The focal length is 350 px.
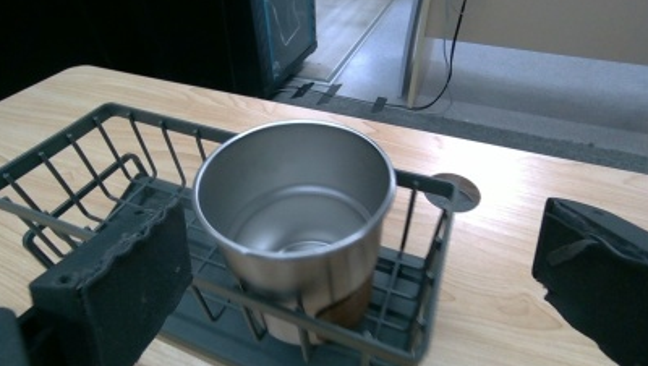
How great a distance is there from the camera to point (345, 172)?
17.2 cm

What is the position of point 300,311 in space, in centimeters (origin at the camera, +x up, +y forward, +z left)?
(-4.8, 13.2, 0.9)

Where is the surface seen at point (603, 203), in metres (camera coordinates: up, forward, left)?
(-0.017, 0.295, -0.241)

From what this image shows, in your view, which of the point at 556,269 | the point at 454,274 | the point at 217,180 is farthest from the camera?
the point at 454,274

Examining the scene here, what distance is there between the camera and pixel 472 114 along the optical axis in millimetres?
1591

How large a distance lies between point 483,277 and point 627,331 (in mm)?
199

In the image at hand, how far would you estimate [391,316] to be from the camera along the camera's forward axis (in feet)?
0.645

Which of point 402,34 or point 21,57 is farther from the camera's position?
point 402,34

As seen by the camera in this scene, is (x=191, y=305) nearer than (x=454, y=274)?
Yes

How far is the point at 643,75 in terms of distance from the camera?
179.8 centimetres

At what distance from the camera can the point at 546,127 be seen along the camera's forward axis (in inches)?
59.05

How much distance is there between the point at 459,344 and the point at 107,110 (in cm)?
27.4

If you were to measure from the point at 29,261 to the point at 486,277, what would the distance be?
13.47 inches

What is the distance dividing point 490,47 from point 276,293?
2.358m

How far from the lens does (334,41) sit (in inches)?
87.17

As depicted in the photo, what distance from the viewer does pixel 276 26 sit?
1.567 metres

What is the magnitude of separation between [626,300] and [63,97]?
1.858 feet

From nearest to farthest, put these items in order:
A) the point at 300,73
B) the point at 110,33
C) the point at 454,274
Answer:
the point at 454,274, the point at 110,33, the point at 300,73

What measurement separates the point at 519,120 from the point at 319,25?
148.3 cm

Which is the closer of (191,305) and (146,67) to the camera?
(191,305)

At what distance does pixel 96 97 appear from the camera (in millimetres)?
455

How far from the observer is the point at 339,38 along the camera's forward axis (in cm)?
225.4

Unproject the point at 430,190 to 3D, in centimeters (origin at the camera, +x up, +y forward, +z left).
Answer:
(-0.4, 17.6, -5.4)
